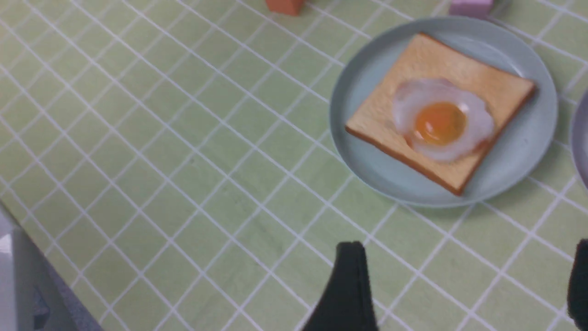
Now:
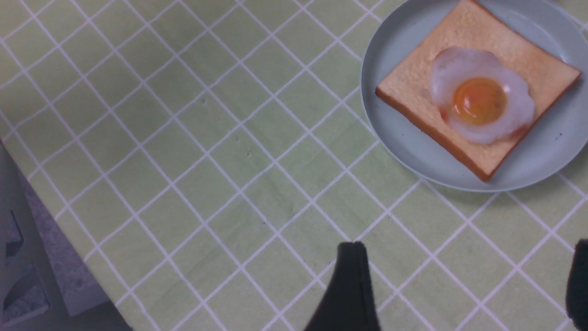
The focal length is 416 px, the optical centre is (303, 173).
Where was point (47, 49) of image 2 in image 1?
[54, 137]
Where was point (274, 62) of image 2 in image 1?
[253, 117]
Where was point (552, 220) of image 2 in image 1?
[530, 222]
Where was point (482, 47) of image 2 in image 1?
[434, 74]
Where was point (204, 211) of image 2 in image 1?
[201, 261]
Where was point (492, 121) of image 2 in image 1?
[452, 138]
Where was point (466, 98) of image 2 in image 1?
[427, 123]
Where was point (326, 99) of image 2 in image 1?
[302, 143]
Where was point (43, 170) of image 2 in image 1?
[57, 245]
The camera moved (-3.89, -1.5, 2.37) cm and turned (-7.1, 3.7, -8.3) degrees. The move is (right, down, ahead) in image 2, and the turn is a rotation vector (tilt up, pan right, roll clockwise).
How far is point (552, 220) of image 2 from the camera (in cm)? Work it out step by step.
Same point in image 1: (530, 222)
Lens distortion: small
Without the rotation = (530, 222) rotated by (7.1, -3.7, 8.3) degrees = (489, 199)
Parallax in x = 489 − 552 = -63 px
Pixels from centre = 489 − 303 = 186 px
Depth = (focal length × move right − pixels from centre × move ahead) / parallax = (416 × (-3.89) − 186 × 2.37) / (-63) = (-1618.24 − 440.82) / (-63) = -2059.06 / (-63) = 32.7 cm
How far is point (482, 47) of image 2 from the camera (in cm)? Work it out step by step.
Same point in image 1: (434, 74)
Lens distortion: small
Without the rotation = (434, 74) rotated by (7.1, -3.7, 8.3) degrees = (426, 39)
Parallax in x = 426 − 482 = -56 px
Pixels from centre = 426 − 303 = 123 px
Depth = (focal length × move right − pixels from centre × move ahead) / parallax = (416 × (-3.89) − 123 × 2.37) / (-56) = (-1618.24 − 291.51) / (-56) = -1909.75 / (-56) = 34.1 cm
